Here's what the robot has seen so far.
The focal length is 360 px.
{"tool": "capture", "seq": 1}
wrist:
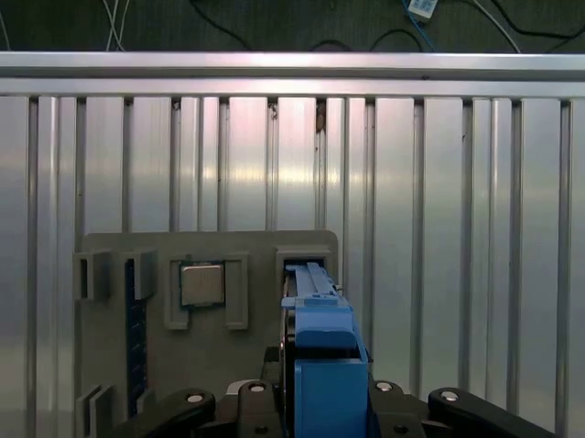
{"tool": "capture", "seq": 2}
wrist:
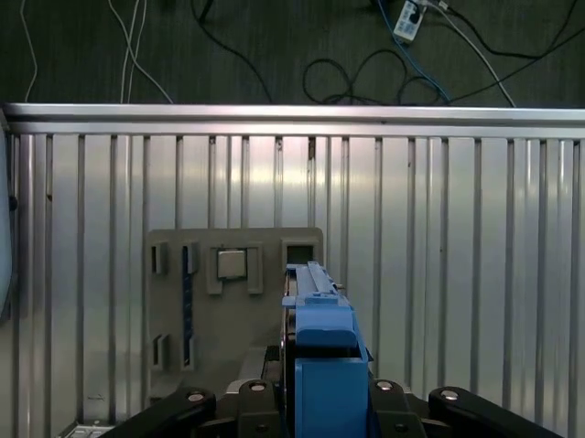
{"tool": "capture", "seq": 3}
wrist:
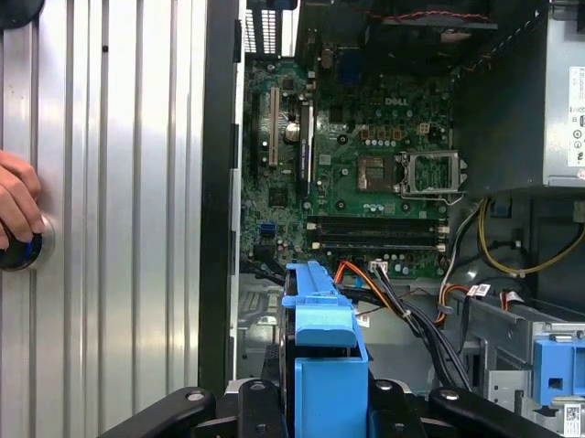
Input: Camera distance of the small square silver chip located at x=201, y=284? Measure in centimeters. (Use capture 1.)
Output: 28.1 cm
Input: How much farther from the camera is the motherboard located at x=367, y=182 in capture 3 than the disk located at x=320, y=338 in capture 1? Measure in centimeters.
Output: 30.3 cm
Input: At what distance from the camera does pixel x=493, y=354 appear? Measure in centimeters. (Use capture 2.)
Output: 43.5 cm
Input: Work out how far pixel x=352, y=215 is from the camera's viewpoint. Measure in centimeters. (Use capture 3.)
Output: 41.6 cm
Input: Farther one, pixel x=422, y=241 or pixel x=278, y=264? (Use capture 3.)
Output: pixel x=422, y=241
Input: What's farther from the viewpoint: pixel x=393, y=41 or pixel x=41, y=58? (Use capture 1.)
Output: pixel x=393, y=41
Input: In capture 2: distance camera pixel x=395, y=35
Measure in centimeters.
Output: 126.3 cm
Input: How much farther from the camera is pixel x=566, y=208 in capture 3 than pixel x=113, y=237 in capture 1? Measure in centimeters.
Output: 8.6 cm
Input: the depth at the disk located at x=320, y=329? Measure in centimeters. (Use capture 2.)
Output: 11.0 cm
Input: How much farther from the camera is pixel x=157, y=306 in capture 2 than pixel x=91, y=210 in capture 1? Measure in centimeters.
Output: 13.0 cm
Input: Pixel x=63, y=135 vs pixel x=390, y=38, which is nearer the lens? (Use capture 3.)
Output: pixel x=390, y=38
